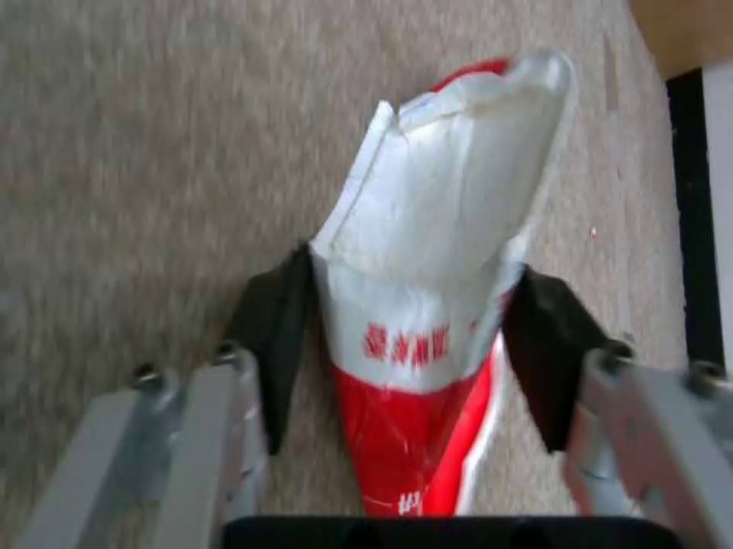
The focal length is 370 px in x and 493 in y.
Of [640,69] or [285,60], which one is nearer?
[285,60]

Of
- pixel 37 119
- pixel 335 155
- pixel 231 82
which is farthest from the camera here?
pixel 335 155

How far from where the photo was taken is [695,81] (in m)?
0.643

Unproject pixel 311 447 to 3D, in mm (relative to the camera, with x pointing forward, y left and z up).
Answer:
(126, 18, -44)

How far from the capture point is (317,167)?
0.132 m

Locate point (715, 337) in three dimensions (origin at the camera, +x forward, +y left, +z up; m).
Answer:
(0.614, -0.584, -0.076)

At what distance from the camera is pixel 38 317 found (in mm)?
79

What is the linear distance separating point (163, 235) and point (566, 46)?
0.336 m

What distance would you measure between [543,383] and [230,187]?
0.097m

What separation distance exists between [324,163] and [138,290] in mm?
68

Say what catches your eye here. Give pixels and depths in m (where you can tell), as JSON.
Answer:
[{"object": "wrapper", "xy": [428, 306]}, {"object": "carpet", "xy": [137, 153], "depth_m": 0.094}]

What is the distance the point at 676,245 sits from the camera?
611mm

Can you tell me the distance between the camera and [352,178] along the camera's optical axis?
0.143 meters

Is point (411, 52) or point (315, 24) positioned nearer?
point (315, 24)

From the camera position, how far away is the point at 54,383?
0.263ft

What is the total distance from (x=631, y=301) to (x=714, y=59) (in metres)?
0.475

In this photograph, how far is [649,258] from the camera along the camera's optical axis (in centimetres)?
47.2

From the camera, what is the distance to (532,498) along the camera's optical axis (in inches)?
8.84
